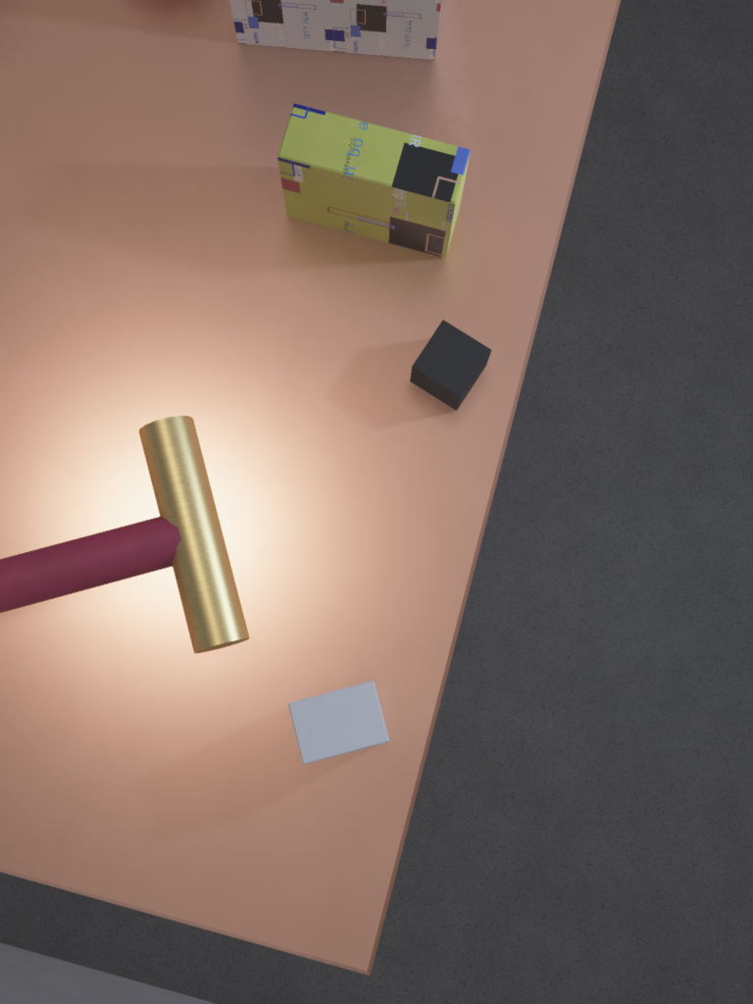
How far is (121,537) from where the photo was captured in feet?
1.892

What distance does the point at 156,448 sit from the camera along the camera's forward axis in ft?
1.913

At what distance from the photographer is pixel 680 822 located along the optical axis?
1447 millimetres

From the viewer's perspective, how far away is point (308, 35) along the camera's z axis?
2.067ft

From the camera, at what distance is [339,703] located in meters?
0.549

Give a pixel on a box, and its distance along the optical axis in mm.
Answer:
(372,179), 559 mm

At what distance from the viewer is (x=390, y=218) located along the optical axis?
0.594m

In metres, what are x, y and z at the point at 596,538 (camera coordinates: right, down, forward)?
(0.267, 0.045, 1.501)

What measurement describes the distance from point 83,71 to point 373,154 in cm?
18.3

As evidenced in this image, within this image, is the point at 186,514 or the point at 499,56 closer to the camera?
the point at 186,514

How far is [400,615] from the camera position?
59.6 cm

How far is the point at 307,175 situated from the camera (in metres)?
0.572

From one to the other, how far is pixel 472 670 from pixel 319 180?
97.6 centimetres

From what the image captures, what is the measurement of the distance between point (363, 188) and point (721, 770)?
3.551 feet

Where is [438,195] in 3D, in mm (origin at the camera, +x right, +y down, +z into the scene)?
(28, -138, 558)

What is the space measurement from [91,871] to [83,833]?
0.057 ft

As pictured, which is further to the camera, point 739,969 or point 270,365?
point 739,969

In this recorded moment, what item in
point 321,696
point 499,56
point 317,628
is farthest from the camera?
point 499,56

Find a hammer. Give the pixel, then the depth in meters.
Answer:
(149, 546), 0.575 meters
